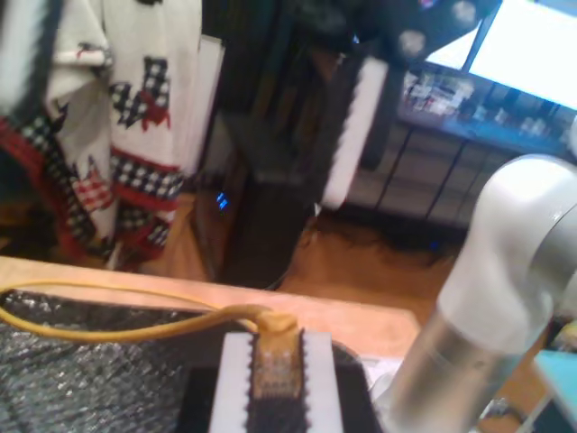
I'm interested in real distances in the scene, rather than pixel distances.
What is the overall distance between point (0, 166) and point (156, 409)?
0.899 metres

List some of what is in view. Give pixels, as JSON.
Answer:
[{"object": "plug", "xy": [273, 365]}]

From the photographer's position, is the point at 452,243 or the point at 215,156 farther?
the point at 452,243

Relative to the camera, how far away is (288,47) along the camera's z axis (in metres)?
2.347

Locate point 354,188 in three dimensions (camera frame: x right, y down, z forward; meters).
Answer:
(0.276, -0.138, 2.324)

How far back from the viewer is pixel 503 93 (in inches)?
89.42

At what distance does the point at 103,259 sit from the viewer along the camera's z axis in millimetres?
1304

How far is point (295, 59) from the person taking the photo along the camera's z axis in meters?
2.291

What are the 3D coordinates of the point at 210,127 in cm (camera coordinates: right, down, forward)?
(-32.1, -37.7, 223.2)

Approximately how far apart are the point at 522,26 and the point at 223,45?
116.1 cm

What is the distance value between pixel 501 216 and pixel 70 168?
2.883 ft

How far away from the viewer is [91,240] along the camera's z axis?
122.9cm

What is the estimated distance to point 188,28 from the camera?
1045 millimetres

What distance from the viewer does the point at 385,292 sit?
2.111 meters

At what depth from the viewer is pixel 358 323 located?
74.3 centimetres

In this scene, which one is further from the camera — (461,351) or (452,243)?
(452,243)

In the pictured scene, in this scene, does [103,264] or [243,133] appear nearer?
[103,264]

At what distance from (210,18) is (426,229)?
1.283m
